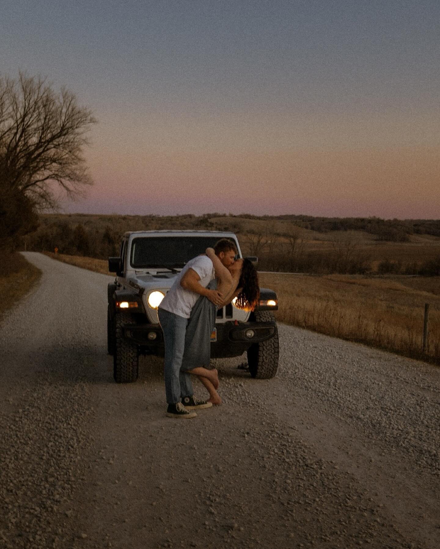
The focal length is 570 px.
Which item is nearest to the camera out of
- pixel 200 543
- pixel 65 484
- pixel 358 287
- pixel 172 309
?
pixel 200 543

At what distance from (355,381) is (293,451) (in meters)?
3.17

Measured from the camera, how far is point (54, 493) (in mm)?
3934

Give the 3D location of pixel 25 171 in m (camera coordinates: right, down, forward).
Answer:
(-13.94, -7.36, 40.97)

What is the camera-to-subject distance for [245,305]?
616 cm

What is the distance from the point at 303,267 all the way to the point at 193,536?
2662 inches

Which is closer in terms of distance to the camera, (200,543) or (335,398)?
(200,543)

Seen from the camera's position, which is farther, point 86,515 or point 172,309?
point 172,309

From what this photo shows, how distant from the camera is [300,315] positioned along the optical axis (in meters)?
15.5

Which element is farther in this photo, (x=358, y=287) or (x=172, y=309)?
(x=358, y=287)

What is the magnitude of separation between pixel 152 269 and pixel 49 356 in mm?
2301

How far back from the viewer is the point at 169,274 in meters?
8.14

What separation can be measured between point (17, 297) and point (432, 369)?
600 inches

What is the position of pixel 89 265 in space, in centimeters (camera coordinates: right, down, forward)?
(-1095, -72, 4778)

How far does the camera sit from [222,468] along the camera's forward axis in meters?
4.43

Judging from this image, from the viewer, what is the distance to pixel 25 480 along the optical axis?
164 inches

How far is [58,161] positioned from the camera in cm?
4209

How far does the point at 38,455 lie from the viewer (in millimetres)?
4676

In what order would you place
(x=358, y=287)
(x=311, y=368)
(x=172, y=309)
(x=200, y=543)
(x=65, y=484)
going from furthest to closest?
(x=358, y=287), (x=311, y=368), (x=172, y=309), (x=65, y=484), (x=200, y=543)

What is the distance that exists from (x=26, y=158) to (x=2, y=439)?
39017mm

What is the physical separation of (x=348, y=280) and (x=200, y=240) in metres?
45.5

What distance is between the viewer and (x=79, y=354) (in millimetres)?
9367

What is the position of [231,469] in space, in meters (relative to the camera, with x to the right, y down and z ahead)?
(0.09, 1.50, 4.41)
